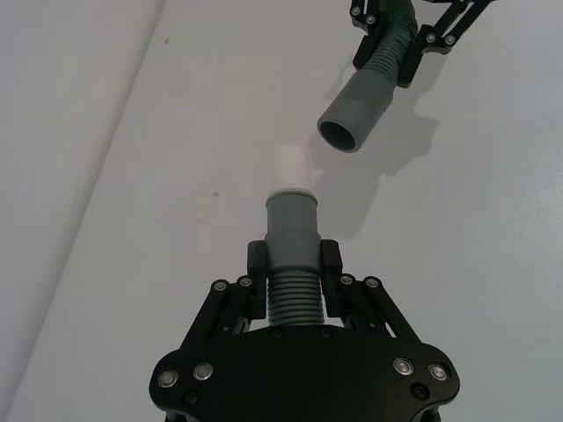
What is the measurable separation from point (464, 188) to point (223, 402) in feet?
0.91

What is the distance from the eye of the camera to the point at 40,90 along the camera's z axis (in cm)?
43.5

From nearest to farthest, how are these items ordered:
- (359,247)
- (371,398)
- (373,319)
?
1. (371,398)
2. (373,319)
3. (359,247)

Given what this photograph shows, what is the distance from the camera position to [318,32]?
46.0cm

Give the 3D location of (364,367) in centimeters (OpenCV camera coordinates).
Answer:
(2.3, 4.2, 9.4)

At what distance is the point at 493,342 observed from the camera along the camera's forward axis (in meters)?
0.23

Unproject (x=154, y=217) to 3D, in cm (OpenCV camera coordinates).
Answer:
(-13.2, 0.5, 36.1)

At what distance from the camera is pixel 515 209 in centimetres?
27.4

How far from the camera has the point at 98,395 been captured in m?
0.28

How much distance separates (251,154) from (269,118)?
0.05 m

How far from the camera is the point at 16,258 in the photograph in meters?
0.39

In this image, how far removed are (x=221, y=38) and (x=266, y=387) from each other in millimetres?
525

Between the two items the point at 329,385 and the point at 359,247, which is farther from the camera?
the point at 359,247

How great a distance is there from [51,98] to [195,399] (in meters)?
0.50

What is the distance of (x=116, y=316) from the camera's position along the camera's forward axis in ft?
1.05

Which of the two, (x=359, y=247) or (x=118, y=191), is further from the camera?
(x=118, y=191)

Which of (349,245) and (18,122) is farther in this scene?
(18,122)

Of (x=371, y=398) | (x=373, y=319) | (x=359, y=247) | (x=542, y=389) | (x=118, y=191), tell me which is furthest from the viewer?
(x=118, y=191)

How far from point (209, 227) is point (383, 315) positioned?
0.23 metres

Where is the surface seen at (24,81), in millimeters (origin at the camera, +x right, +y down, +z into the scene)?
(-313, -160, 418)

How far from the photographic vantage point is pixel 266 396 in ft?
0.28

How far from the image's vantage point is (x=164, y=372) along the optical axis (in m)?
0.09
